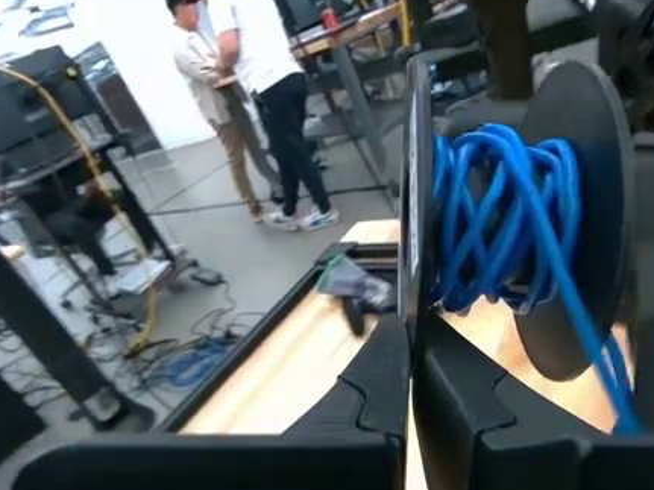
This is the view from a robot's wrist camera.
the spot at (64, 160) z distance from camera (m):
2.58
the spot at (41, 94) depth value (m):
2.47
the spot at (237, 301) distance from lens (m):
2.67
